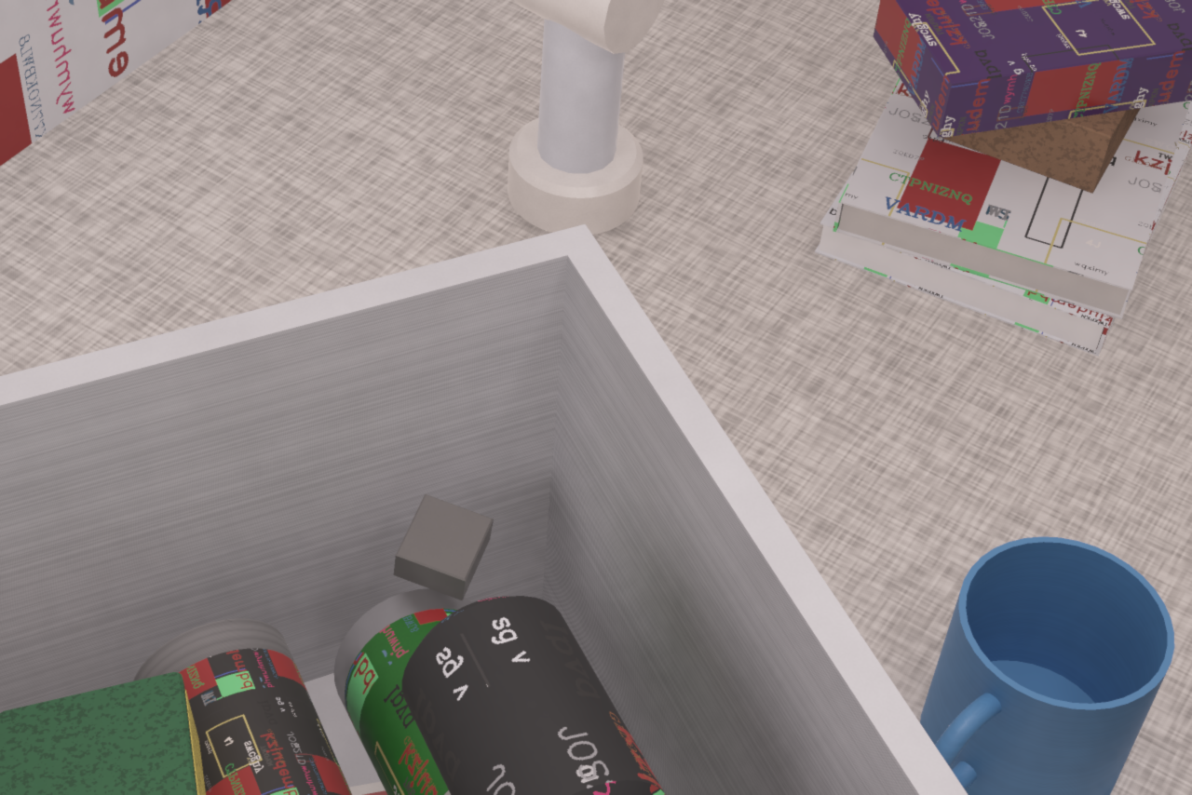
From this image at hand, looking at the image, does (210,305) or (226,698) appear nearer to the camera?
(226,698)

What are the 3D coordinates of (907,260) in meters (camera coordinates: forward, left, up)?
(1.080, -0.168, 0.074)

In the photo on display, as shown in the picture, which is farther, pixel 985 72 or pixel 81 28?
pixel 81 28

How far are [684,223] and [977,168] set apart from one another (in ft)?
0.534

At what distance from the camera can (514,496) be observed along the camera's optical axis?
0.854m

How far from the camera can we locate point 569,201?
1.077 meters

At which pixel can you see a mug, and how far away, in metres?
(1053, 649), 0.901 metres

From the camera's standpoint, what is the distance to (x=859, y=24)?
125.4cm

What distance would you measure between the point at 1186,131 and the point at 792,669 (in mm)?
617

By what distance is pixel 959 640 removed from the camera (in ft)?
2.699

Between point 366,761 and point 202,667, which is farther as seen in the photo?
point 366,761

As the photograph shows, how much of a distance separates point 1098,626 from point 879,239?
282 millimetres

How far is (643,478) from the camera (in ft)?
2.466

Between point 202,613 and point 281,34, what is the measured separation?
19.59 inches

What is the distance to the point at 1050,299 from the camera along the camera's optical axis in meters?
1.057

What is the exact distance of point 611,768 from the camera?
624 mm

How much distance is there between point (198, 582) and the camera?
80.3 cm

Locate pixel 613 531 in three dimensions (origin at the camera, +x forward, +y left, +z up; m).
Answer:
(0.800, -0.007, -0.053)
